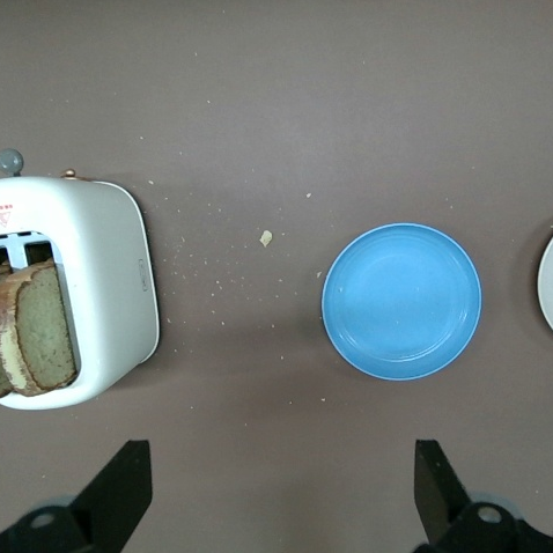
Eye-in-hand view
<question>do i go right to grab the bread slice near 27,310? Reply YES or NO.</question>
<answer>NO</answer>
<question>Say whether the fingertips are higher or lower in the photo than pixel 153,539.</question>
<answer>higher</answer>
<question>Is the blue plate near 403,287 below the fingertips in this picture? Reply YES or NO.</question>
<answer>NO</answer>
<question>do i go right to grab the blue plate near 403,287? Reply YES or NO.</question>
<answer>YES</answer>
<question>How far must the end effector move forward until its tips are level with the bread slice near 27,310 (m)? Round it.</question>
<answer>about 0.20 m</answer>
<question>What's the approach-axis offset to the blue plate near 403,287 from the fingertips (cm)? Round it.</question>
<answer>about 41 cm</answer>
